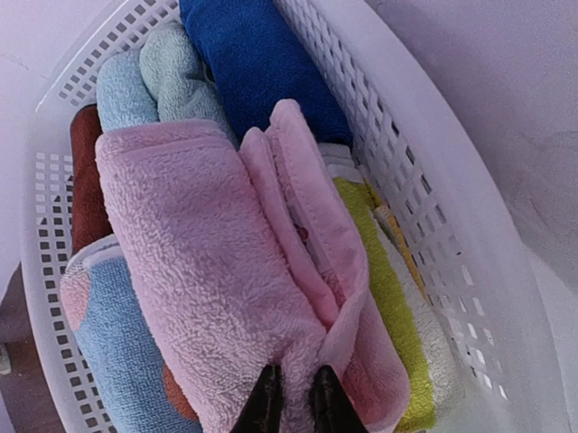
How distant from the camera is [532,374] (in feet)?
0.184

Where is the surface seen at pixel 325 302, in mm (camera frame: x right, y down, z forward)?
(10, 27, 90)

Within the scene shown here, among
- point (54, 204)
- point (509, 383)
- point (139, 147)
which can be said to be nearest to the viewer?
point (509, 383)

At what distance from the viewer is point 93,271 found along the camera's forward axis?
116mm

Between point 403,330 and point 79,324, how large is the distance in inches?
5.88

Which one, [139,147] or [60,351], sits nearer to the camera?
[139,147]

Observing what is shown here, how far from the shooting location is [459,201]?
0.073 metres

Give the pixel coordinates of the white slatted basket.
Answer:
(424, 198)

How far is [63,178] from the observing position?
0.699 feet

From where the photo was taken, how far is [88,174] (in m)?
0.190

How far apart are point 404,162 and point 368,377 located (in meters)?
0.071

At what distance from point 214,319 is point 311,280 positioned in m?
0.032

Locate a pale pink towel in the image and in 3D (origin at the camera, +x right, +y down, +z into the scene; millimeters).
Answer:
(191, 234), at (-30, 6, 88)

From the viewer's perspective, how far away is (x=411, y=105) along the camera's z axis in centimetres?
7.9

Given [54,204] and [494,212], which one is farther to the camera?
[54,204]

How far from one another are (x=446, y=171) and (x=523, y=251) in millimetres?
29

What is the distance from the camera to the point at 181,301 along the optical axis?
80mm

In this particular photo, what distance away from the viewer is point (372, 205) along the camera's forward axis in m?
0.143

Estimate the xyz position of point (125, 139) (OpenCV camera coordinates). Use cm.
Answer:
(-6.2, -2.8, 10.0)
